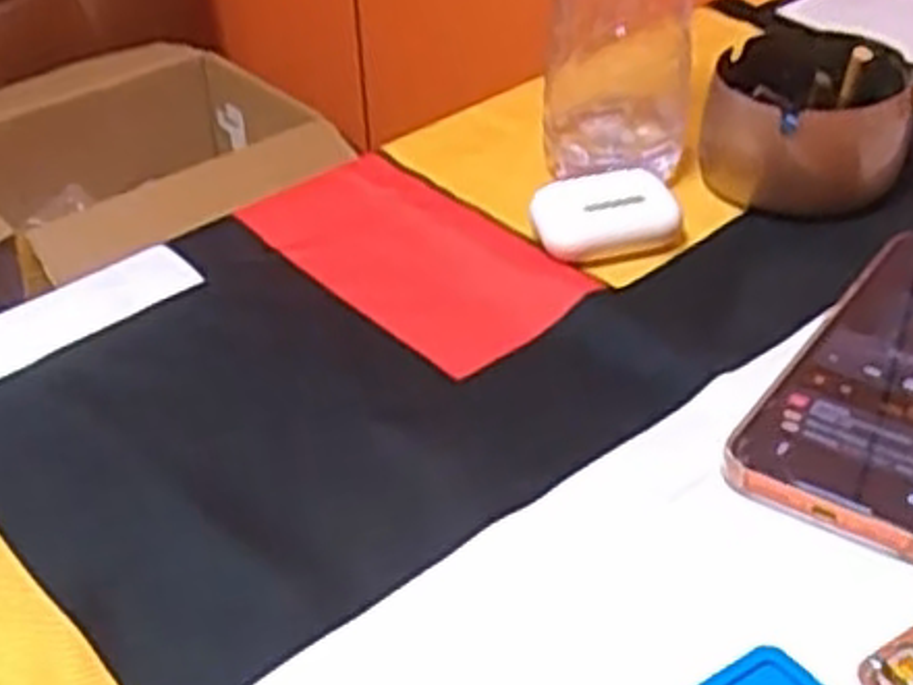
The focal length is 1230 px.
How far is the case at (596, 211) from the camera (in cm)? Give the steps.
Endpoints: (532, 229), (679, 204)
Real size ≈ 6.4 cm
Size in the image = √((679 - 532)² + (229 - 204)²) = 149 px
Distance = focal length × real size / size in the image = 1230 × 6.4 / 149 = 52.8 cm
